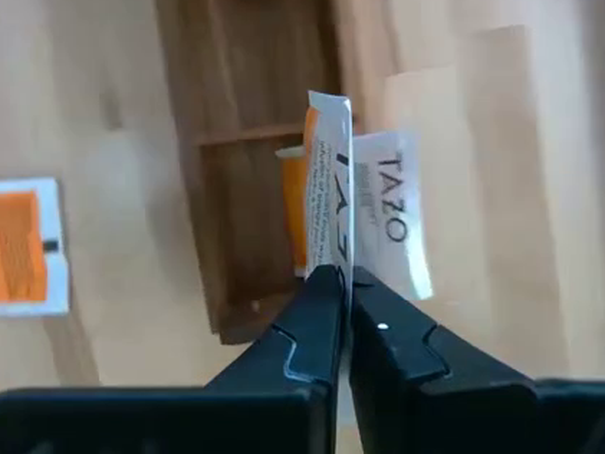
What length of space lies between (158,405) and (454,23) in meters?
0.26

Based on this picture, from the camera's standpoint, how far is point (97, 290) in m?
0.24

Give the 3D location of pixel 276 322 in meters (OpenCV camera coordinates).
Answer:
(-0.004, 0.015, 0.077)

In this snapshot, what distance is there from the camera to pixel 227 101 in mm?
234

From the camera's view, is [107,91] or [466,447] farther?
[107,91]

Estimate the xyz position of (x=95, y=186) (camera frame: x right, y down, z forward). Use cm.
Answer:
(-10.3, -2.0, 23.2)

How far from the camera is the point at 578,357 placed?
0.28 m

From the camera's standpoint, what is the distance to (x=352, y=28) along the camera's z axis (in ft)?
0.76

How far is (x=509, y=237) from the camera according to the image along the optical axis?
0.27 m

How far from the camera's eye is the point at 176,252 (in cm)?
24.2

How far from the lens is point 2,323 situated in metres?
0.23

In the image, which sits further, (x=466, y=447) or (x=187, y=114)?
(x=187, y=114)

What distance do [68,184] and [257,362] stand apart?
20.3 centimetres

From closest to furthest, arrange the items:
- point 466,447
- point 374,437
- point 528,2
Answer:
point 466,447 → point 374,437 → point 528,2

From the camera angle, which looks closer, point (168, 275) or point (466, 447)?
point (466, 447)

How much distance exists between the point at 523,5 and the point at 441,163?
0.10 m

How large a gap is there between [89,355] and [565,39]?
1.009 ft

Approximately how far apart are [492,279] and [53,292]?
0.773ft

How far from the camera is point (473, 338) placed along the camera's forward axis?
27.2cm

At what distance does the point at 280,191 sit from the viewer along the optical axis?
243 millimetres

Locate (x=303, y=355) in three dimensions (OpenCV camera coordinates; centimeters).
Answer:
(0.0, 1.8, 6.6)

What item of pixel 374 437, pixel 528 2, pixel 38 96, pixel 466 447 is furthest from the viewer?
pixel 528 2

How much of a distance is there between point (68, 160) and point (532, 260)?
0.842ft
